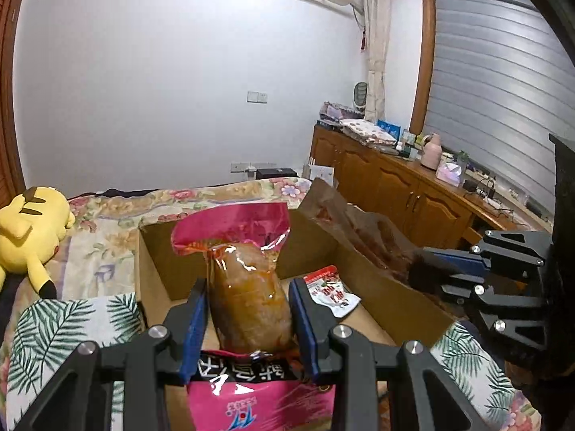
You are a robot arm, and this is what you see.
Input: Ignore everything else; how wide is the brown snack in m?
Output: ~0.032 m
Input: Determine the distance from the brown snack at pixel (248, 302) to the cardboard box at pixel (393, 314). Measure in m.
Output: ~0.293 m
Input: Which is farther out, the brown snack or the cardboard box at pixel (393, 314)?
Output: The cardboard box
